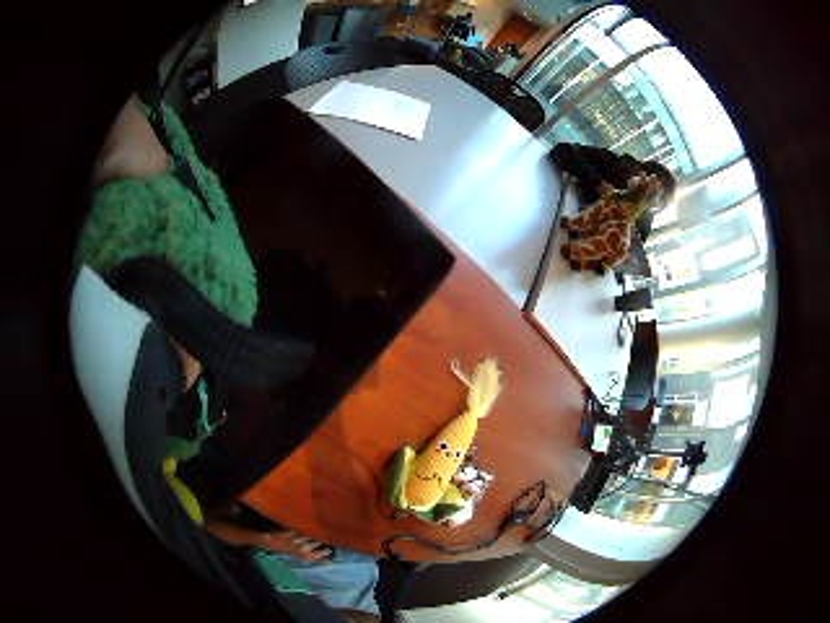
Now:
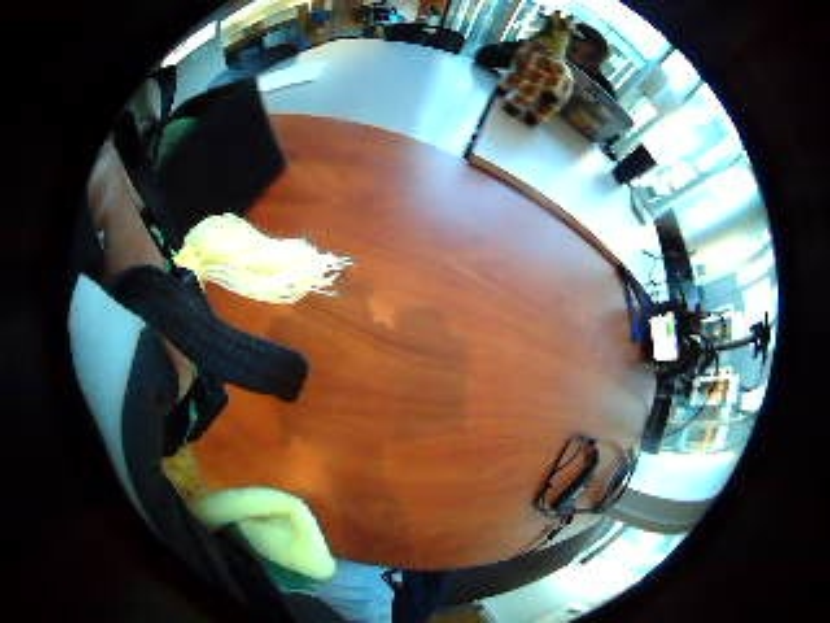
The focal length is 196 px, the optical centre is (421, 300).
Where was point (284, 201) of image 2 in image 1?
[411, 332]
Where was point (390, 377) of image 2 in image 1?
hidden
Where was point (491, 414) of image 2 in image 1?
[493, 472]
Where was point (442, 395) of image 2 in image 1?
[476, 463]
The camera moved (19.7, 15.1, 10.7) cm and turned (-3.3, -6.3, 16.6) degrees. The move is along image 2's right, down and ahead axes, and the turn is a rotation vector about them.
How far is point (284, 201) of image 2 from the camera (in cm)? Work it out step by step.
Same point in image 1: (411, 332)
Lens distortion: too large to triangulate
Depth by eye ≈ 19.1 cm
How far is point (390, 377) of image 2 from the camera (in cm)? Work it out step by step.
Same point in image 1: hidden, so can't triangulate
Depth by eye ≈ 17.9 cm
